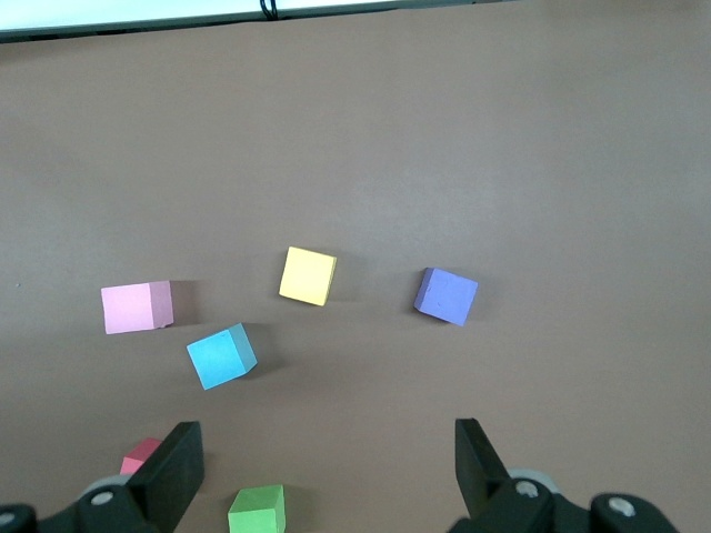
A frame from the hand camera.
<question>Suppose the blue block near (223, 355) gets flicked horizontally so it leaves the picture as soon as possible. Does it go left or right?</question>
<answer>left</answer>
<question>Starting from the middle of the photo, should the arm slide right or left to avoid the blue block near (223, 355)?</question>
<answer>right</answer>
